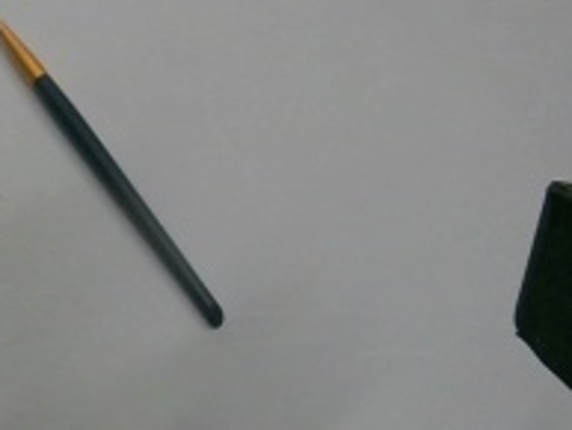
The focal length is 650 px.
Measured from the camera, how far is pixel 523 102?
0.27 m

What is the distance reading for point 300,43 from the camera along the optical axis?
26.5cm

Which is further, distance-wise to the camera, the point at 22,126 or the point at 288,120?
the point at 288,120

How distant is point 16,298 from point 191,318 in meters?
0.05

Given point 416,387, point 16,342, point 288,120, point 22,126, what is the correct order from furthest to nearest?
point 288,120, point 22,126, point 416,387, point 16,342

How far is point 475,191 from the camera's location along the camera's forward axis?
0.772ft

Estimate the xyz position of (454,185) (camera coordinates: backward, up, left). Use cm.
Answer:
(-23.5, 1.0, -5.7)

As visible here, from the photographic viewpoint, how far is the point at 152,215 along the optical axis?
0.646 ft

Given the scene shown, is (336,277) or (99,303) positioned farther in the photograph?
(336,277)

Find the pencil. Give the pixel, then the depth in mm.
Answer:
(108, 167), 203 mm

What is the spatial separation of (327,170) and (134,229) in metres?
0.07

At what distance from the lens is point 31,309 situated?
171 mm

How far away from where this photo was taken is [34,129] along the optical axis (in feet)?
0.69

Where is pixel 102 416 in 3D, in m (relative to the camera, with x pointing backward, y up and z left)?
(-0.158, -0.052, 0.047)

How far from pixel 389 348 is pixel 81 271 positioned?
92mm

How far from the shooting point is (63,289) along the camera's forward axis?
17.7 centimetres

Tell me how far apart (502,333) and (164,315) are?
101 mm

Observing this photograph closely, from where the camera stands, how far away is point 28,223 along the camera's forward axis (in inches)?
7.39
